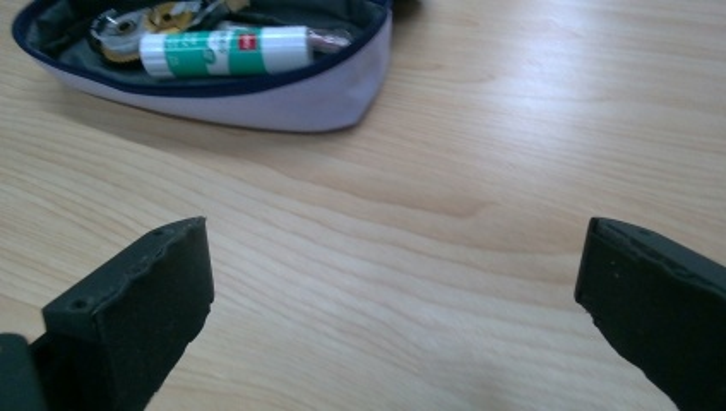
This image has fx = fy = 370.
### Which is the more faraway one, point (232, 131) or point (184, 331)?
Point (232, 131).

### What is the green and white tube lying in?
A fabric pouch

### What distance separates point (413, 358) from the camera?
5.3 in.

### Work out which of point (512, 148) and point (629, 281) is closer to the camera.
Point (629, 281).

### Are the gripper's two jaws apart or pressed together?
The two jaws are apart, with a wide gap between them.

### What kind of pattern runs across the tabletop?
Wood grain

